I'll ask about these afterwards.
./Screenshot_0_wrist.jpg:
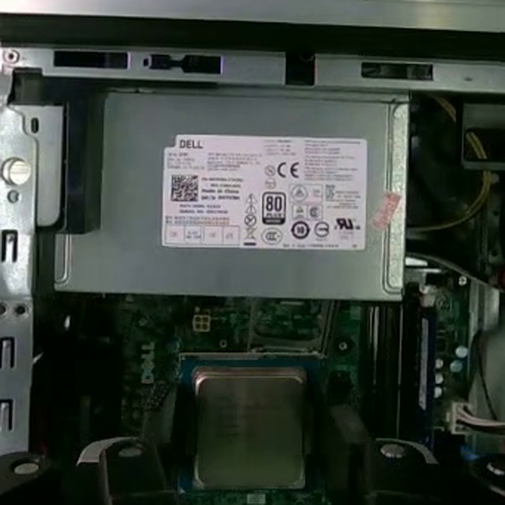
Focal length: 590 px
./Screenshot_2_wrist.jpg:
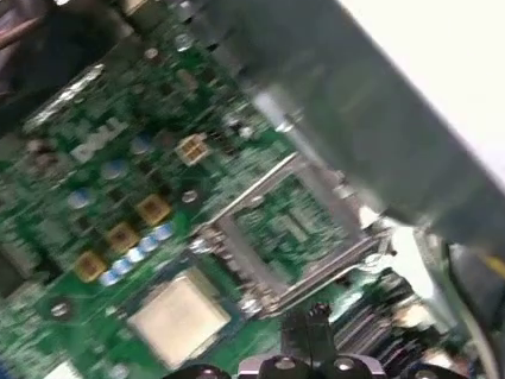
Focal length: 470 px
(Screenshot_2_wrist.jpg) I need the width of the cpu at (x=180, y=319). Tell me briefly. Around 37mm across.
